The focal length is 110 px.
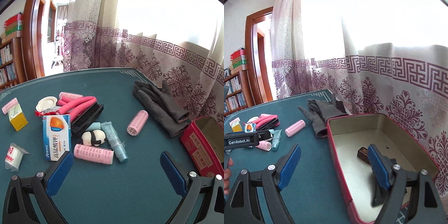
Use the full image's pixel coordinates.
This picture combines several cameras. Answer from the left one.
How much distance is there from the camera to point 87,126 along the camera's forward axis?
0.209 meters

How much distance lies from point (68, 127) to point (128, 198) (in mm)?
165

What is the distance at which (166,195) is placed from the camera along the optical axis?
0.131 meters

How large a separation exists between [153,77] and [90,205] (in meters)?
0.515

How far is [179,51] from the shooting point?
0.296 meters

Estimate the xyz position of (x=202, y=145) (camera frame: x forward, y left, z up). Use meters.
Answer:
(0.156, -0.194, -0.067)

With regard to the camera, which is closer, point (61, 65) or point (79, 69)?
point (79, 69)

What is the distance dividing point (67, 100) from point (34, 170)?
191mm

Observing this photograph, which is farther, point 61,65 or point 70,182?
point 61,65

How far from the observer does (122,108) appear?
0.300 m

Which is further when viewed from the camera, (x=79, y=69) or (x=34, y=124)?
(x=79, y=69)

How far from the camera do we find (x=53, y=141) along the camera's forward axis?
0.546 feet

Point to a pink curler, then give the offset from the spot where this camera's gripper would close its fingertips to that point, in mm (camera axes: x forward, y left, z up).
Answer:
[94,154], offset (43, 36, -26)

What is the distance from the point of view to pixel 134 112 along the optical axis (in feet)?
0.965

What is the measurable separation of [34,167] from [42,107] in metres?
0.158

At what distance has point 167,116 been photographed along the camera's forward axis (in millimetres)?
253

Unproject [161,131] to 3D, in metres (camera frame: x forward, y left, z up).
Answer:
(0.249, -0.129, -0.049)

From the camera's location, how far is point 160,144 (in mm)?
219
